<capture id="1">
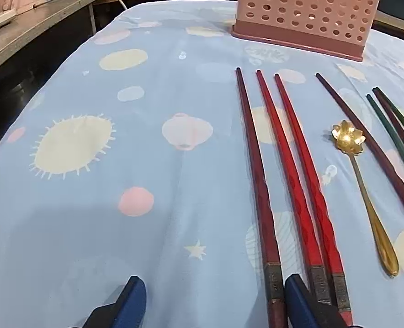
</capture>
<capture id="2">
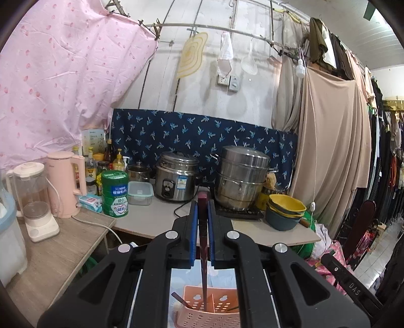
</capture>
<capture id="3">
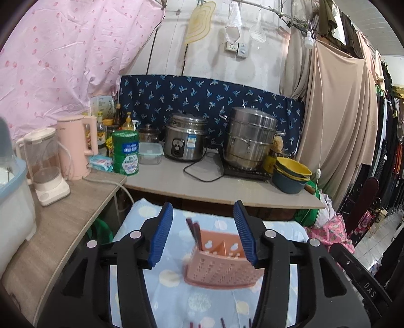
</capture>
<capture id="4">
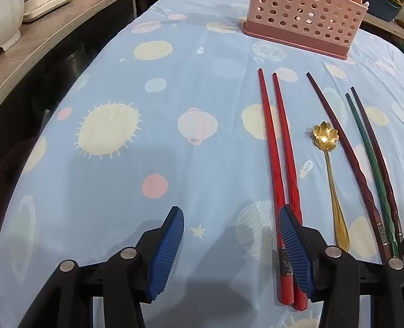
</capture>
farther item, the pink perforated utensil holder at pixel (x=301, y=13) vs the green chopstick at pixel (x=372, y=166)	the pink perforated utensil holder
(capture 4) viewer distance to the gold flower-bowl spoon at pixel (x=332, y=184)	159 mm
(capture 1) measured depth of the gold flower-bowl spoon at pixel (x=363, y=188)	160 mm
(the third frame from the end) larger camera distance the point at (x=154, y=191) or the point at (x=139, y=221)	the point at (x=154, y=191)
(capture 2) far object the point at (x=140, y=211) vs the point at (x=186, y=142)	the point at (x=186, y=142)
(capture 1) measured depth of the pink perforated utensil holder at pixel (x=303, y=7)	294 mm
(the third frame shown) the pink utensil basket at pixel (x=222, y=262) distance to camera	239 mm
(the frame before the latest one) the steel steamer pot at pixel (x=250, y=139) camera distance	748 mm
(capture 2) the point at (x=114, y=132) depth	1031 mm
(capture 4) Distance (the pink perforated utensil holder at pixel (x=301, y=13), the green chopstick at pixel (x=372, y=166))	236 mm
